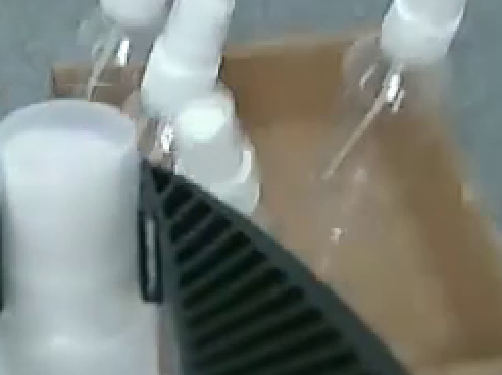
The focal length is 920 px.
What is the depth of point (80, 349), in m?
0.13
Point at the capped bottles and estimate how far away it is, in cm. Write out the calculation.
Pixel: (186, 54)
Edge pixels: (151, 55), (216, 83)
Size in the image = sqrt((216 - 151)^2 + (83 - 55)^2) = 71 px
Physical size ≈ 2.3 cm
Depth = focal length * physical size / size in the image = 920 * 2.3 / 71 = 29.8 cm
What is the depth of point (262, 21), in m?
0.49
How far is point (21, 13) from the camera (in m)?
0.51
